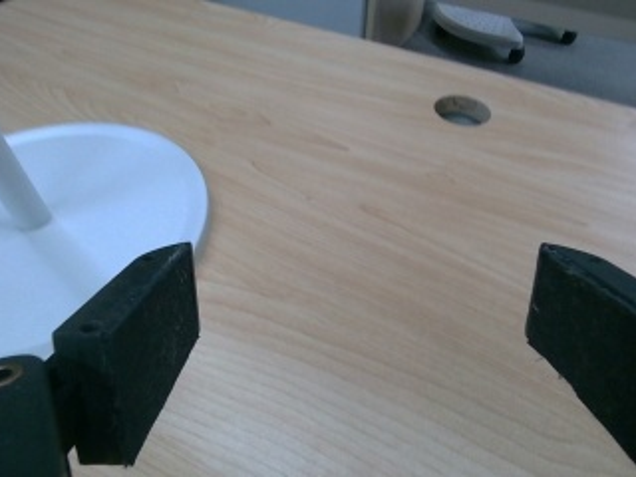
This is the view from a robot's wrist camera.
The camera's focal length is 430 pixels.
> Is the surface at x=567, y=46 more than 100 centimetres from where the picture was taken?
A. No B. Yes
B. Yes
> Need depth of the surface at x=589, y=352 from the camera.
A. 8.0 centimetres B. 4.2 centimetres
A. 8.0 centimetres
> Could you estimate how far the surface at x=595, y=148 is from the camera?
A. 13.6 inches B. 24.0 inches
A. 13.6 inches
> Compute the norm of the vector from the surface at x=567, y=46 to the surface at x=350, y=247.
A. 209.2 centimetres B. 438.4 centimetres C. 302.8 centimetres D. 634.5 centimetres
A. 209.2 centimetres
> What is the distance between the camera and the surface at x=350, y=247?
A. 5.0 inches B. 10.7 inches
B. 10.7 inches
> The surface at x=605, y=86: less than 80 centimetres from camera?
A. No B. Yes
A. No
